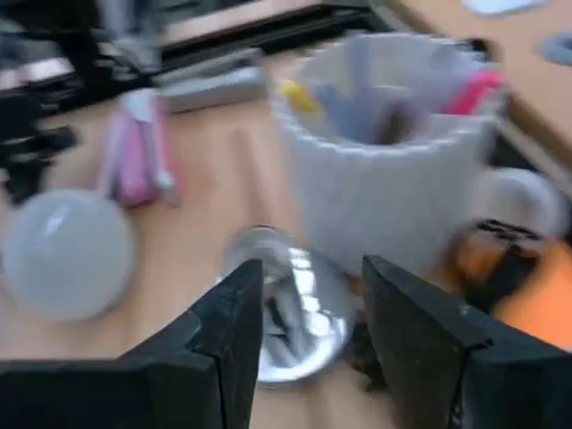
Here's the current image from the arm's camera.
Camera-to-spot at (496, 163) range? (in mm) Answer: It's roughly 322 millimetres from the lens.
Which object, the spot at (278, 334) or the spot at (503, 67), has more distance to the camera? Answer: The spot at (503, 67), it's more distant.
Who is nearer to the camera, the spot at (312, 43) or the spot at (496, 309)? Answer: That's the spot at (496, 309).
What's the depth of the spot at (420, 235) in this frame? (in mm) Answer: It's 228 millimetres away.
Find the depth of the spot at (365, 211). (in mm) Answer: It's 212 millimetres away.
How distant is the spot at (496, 163) from the spot at (278, 334)? (in mm) Answer: Looks like 229 millimetres.
